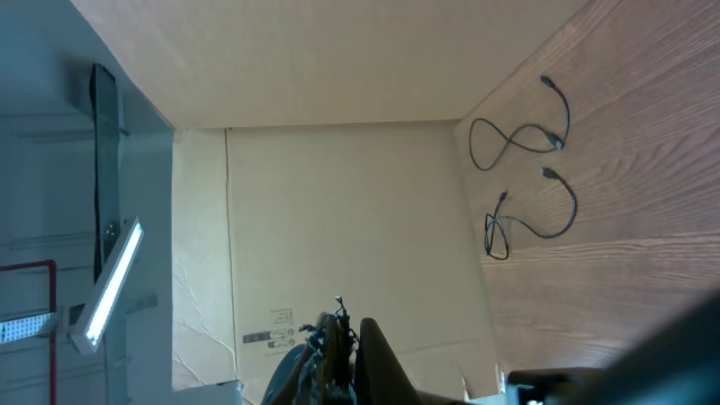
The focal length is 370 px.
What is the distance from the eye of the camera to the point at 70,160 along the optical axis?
2560mm

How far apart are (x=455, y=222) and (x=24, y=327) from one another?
2798 millimetres

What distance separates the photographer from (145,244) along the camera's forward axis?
8.636 ft

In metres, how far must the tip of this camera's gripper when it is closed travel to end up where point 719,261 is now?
0.563

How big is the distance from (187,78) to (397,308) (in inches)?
28.21

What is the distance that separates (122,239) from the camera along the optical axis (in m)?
2.304

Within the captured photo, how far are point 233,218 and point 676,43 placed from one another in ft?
2.847

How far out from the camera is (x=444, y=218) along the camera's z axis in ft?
3.405

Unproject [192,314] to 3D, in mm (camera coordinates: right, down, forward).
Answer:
(-372, 259, 827)

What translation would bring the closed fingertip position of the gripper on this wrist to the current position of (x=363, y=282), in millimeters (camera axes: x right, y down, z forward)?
(19, 178, 850)

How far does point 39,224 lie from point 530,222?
9.848 ft

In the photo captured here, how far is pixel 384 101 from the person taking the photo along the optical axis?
2.851ft

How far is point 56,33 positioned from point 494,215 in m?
2.925

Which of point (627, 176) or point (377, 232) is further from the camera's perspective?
point (377, 232)

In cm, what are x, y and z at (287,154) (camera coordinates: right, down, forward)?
(-18.2, -12.1, 96.3)

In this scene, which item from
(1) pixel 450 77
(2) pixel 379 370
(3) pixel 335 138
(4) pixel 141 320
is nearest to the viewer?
(2) pixel 379 370

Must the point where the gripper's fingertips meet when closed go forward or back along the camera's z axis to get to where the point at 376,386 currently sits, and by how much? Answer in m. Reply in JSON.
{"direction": "back", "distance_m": 0.035}

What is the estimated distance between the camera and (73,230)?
2.487 meters

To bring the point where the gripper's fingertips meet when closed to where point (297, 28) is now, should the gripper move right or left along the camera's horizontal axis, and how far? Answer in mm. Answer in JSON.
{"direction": "left", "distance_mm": 92}

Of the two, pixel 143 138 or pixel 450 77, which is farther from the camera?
pixel 143 138

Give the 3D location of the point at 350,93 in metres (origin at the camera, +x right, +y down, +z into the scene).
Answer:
(-0.014, -0.236, 0.809)

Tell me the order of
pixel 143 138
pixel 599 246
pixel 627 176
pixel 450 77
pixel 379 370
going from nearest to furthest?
pixel 379 370 < pixel 627 176 < pixel 599 246 < pixel 450 77 < pixel 143 138

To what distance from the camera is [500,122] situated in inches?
33.58

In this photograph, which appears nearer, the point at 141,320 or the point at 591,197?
the point at 591,197

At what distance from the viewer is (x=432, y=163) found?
3.498 ft

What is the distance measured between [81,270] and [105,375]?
711mm

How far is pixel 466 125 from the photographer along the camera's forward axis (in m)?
1.019
